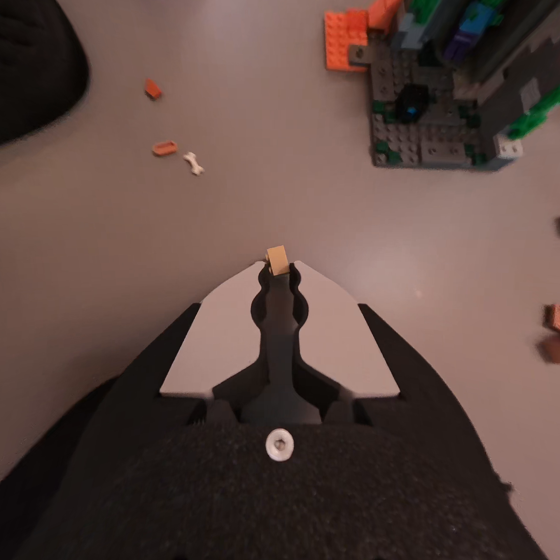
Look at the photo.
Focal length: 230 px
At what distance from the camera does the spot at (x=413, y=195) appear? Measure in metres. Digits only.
0.170
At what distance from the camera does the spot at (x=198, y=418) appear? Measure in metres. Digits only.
0.061
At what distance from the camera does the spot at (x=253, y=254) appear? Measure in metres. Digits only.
0.156
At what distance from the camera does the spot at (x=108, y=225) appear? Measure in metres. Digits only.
0.153
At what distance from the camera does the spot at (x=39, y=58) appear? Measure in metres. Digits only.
0.147
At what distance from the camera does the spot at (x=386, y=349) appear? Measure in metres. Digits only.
0.076
